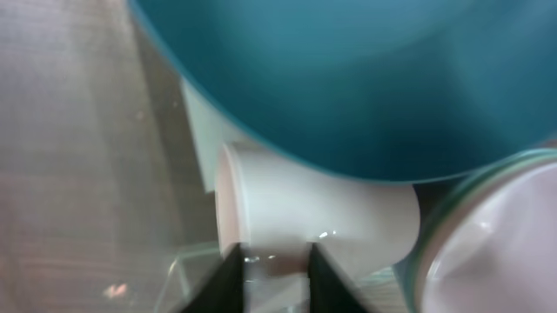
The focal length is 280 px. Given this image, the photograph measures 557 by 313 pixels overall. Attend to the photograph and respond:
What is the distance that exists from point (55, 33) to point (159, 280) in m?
0.151

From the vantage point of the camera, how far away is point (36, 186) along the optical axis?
151 mm

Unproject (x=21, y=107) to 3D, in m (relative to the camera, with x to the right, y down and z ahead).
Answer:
(-0.127, -0.024, 0.138)

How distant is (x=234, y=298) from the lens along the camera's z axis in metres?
0.068

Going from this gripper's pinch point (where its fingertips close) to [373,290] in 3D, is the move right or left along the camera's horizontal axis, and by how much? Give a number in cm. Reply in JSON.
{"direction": "right", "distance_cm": 7.5}

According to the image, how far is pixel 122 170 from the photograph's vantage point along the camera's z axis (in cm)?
15.6

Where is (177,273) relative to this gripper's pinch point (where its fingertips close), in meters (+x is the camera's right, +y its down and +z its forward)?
(-0.066, 0.043, 0.089)

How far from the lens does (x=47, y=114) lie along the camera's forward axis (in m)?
0.141

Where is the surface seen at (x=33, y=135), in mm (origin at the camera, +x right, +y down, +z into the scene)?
(-125, -11, 143)

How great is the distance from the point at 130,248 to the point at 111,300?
0.141ft

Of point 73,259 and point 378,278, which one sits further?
point 378,278

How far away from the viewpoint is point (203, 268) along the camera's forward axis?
18.6 cm

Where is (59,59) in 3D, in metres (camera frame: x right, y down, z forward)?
(-0.105, -0.047, 0.134)

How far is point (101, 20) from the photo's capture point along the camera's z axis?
0.431ft

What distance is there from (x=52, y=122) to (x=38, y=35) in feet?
0.134

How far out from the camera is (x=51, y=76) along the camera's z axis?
13.5 cm

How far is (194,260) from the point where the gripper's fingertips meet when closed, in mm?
108

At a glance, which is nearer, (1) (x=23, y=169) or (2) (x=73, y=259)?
(1) (x=23, y=169)

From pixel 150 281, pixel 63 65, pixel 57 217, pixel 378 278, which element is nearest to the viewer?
pixel 63 65

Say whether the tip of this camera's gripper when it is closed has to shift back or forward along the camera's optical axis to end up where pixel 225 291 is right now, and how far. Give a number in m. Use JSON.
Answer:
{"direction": "back", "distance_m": 0.032}

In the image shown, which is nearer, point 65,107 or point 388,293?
point 65,107

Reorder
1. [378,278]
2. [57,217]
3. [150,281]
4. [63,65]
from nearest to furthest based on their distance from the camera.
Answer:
[63,65] → [57,217] → [150,281] → [378,278]

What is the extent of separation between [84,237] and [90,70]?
9.7 centimetres

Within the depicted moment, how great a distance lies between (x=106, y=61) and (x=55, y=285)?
14.2 centimetres

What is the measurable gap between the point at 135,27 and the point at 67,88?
0.046 metres

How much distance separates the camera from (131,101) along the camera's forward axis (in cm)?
14.5

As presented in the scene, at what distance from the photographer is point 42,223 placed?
0.520 ft
